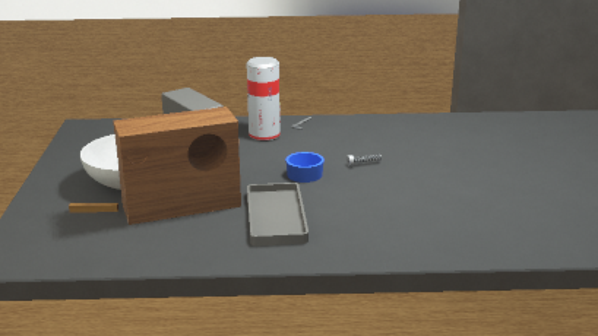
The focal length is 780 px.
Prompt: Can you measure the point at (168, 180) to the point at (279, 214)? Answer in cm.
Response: 16

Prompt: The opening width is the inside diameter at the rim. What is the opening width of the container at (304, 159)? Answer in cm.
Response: 5

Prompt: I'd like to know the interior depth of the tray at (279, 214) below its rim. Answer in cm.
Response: 1

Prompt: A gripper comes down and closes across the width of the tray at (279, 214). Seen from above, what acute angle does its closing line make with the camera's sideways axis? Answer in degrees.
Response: 5

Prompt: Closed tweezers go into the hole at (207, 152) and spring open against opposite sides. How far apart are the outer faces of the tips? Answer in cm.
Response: 5

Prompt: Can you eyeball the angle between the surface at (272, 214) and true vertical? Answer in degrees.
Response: 90

